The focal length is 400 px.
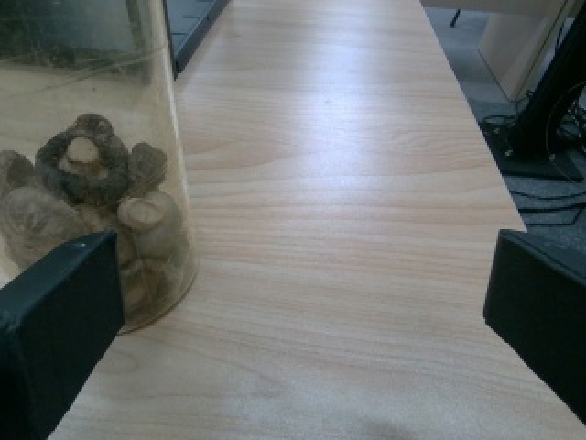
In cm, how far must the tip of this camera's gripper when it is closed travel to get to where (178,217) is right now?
4.3

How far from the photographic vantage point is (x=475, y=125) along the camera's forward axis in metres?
0.249

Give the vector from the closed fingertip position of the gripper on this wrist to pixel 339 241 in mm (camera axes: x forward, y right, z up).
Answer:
(61, 18, -3)

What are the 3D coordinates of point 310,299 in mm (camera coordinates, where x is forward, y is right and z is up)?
(151, 6, -30)

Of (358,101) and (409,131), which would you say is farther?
(358,101)

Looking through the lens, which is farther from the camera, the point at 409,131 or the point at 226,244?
the point at 409,131

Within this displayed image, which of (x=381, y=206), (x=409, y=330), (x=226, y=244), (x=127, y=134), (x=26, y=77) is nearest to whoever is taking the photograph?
(x=26, y=77)

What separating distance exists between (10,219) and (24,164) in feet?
0.057

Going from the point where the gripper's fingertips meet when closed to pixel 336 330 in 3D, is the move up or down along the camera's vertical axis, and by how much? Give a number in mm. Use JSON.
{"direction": "down", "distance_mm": 33}

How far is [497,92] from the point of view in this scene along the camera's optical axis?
176.2cm

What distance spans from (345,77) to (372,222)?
145 millimetres

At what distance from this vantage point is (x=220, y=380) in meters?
0.127

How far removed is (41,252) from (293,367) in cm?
8.4

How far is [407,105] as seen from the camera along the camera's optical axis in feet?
0.861

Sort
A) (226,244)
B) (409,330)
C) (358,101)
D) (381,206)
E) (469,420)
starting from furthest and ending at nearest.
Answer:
(358,101)
(381,206)
(226,244)
(409,330)
(469,420)

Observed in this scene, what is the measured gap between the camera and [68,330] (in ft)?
0.221

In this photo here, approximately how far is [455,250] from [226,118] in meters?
0.147

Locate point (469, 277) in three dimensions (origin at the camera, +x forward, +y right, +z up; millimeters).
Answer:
(164, 71, -23)

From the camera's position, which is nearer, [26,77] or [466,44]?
[26,77]

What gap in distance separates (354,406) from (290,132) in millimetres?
154

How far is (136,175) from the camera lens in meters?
0.105

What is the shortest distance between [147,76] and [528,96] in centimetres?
193.2

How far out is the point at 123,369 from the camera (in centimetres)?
12.6

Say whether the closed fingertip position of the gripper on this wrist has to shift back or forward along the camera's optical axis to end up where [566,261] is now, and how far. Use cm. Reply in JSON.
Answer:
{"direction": "back", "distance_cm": 3.6}

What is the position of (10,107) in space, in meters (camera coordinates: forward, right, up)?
(0.079, -0.059, 0.024)

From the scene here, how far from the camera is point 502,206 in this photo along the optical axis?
197 millimetres

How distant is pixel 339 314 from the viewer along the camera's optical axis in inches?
5.81
